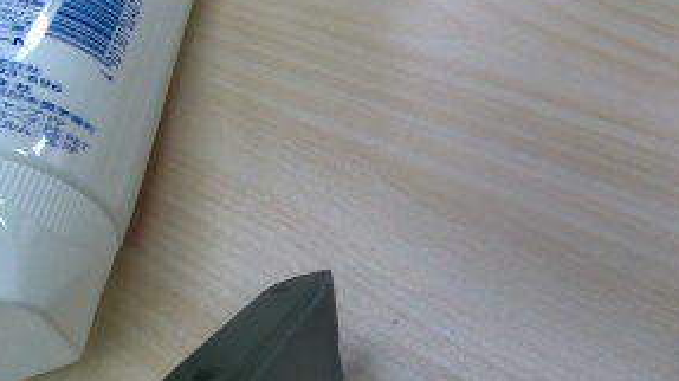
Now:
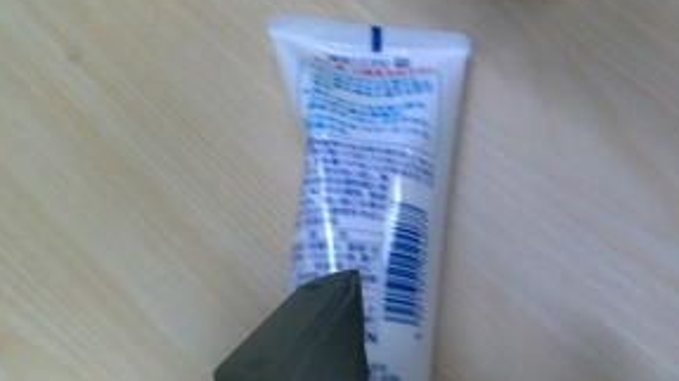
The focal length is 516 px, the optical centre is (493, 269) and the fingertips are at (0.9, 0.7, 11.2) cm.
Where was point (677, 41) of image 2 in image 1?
out of view
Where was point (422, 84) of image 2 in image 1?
out of view
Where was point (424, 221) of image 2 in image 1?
out of view
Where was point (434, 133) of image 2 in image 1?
out of view
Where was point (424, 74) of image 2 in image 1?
out of view
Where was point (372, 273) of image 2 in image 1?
[40, 1]
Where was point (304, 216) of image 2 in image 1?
out of view
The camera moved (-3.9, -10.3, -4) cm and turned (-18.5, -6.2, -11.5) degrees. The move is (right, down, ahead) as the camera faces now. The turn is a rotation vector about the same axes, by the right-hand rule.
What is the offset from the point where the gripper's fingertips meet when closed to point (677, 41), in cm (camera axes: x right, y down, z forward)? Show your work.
Match in image 1: out of view, so can't triangulate
Depth by eye ≈ 17.1 cm
Right of the camera = (x − centre x) × depth / focal length = (677 − 493) × 17.1 / 516 = 6.1 cm
Down from the camera = (y − centre y) × depth / focal length = (41 − 269) × 17.1 / 516 = -7.6 cm
Offset = (right, down, depth) − fingertips = (6.1, -7.6, 17.1) − (0.9, 0.7, 11.2) = (5.2, -8.3, 5.9) cm
Between the fingers? no
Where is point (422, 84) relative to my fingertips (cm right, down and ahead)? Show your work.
Match in image 1: out of view, so can't triangulate
Depth by eye ≈ 15.7 cm
Right of the camera = (x − centre x) × depth / focal length = (422 − 493) × 15.7 / 516 = -2.2 cm
Down from the camera = (y − centre y) × depth / focal length = (84 − 269) × 15.7 / 516 = -5.6 cm
Offset = (right, down, depth) − fingertips = (-2.2, -5.6, 15.7) − (0.9, 0.7, 11.2) = (-3.1, -6.3, 4.5) cm
Between the fingers? no
